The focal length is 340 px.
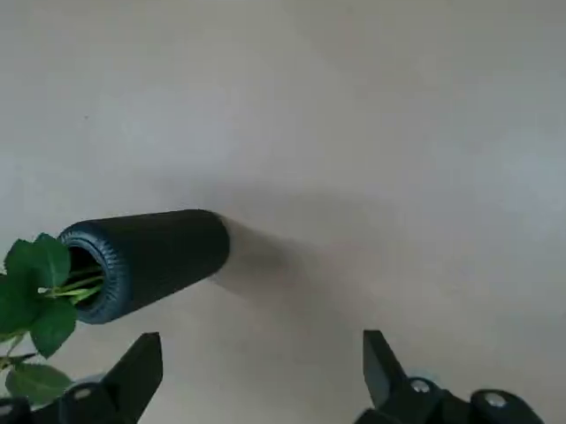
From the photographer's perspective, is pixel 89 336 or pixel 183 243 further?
pixel 89 336

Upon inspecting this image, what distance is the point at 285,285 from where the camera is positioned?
0.444 meters

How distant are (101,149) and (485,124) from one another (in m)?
0.516

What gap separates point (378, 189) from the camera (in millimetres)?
399

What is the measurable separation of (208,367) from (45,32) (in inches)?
22.52

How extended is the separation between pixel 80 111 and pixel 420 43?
48.7 cm

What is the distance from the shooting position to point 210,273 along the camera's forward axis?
43.5 centimetres

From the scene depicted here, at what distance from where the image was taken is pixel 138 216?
1.159 ft

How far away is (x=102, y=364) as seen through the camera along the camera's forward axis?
1.807 feet

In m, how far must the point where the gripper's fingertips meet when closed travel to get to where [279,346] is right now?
0.321

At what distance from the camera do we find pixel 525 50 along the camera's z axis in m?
0.344

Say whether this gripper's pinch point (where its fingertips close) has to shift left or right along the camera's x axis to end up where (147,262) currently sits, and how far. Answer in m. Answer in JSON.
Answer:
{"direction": "left", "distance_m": 0.115}

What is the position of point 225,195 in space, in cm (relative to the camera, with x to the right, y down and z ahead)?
(-7.9, -2.4, 45.9)

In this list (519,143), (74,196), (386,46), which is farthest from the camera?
(74,196)

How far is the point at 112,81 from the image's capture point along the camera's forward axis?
500mm

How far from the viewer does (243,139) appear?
44.5 cm

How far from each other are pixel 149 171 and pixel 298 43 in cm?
27.0

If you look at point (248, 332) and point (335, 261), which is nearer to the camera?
point (335, 261)

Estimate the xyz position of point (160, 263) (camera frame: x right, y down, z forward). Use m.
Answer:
(-0.118, 0.048, 0.326)

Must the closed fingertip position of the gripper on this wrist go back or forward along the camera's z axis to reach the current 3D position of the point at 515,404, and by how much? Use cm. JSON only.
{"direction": "back", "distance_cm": 6.7}

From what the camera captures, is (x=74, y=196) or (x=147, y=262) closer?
(x=147, y=262)

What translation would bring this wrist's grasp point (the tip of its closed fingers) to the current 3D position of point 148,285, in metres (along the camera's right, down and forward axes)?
(-0.115, 0.011, 0.156)

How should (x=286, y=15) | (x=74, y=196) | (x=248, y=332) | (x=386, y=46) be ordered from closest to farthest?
(x=386, y=46) → (x=286, y=15) → (x=248, y=332) → (x=74, y=196)

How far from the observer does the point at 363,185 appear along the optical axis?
0.404 m

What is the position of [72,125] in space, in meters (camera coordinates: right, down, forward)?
(-0.329, -0.137, 0.529)

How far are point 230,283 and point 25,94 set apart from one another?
46.1cm

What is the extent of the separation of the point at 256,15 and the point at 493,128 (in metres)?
0.309
